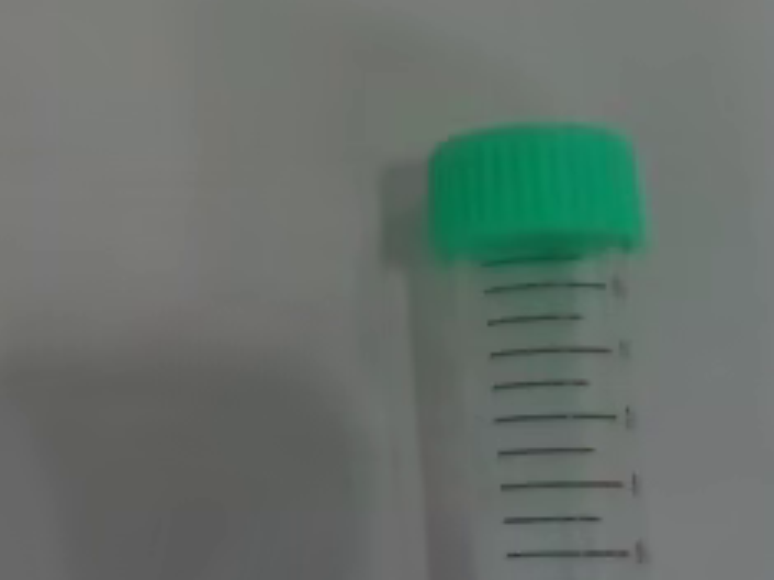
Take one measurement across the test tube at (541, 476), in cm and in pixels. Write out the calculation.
Actual size ≈ 1.6 cm
Edges: (461, 479), (639, 474)
Apparent size = √((639 - 461)² + (479 - 474)²) = 178 px
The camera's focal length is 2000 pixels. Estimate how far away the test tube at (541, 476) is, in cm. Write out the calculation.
Distance from the camera = focal length × actual size / apparent size = 2000 × 1.6 / 178 = 18.0 cm
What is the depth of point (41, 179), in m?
0.192
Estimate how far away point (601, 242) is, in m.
0.181
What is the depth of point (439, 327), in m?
0.192
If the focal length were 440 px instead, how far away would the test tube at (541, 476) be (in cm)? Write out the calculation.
Distance from the camera = focal length × actual size / apparent size = 440 × 1.6 / 178 = 4.0 cm
